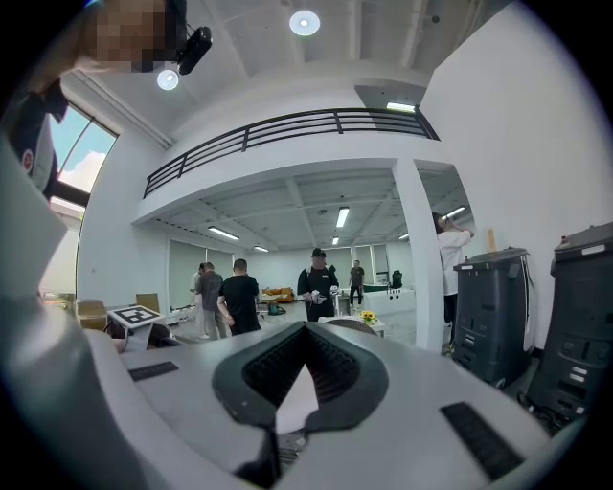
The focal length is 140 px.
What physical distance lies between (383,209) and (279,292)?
482.3 cm

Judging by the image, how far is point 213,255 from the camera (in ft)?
16.133

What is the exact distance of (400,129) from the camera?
1669 millimetres

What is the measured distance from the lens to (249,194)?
246.6cm

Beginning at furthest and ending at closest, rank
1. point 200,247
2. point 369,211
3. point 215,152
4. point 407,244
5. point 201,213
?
point 407,244 > point 200,247 > point 369,211 > point 201,213 > point 215,152

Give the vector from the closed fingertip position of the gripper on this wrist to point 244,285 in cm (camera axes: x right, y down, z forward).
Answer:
(-73.5, 36.5, 151.5)

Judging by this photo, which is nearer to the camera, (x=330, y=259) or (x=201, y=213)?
(x=201, y=213)

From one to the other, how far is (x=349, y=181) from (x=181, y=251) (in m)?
4.865

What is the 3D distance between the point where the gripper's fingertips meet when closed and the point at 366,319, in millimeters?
1596

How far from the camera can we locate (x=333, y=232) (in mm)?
5075

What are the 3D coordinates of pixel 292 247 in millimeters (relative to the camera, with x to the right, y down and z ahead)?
(-587, -132, 5855)

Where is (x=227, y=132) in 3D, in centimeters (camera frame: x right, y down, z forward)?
(-144.2, -214.8, 199.3)

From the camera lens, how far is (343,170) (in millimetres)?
2039

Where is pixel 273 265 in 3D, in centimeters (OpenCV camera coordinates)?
(-136.4, 60.9, 577.4)

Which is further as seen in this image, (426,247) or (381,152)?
(381,152)

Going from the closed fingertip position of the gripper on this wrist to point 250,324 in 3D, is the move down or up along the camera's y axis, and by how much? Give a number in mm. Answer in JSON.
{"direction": "down", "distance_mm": 852}

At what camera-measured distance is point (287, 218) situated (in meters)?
3.660

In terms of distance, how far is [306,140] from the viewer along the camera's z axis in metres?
1.578

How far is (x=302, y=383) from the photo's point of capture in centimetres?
45.4

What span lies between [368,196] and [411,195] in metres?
1.591

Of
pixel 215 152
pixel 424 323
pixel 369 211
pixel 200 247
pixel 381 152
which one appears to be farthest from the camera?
pixel 200 247

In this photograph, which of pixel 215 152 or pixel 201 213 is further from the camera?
pixel 201 213

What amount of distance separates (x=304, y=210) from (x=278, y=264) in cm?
318.5

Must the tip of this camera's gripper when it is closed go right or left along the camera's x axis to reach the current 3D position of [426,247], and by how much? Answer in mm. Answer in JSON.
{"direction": "right", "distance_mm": 1225}

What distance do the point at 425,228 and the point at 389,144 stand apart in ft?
3.751

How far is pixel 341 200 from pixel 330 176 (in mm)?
882

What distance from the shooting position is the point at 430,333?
1.079 m
